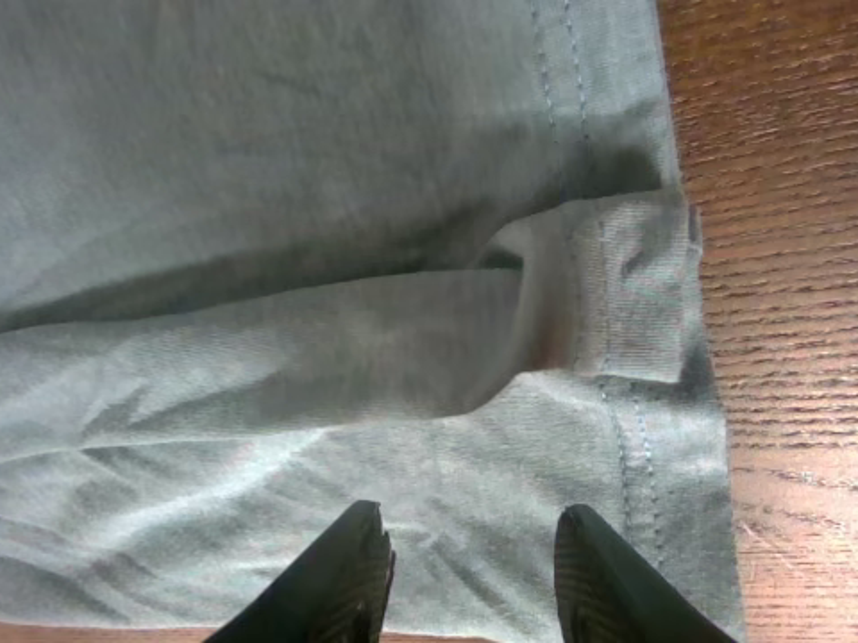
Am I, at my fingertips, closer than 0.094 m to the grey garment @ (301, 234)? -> yes
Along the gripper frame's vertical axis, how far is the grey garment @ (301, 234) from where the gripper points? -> up 0.036 m
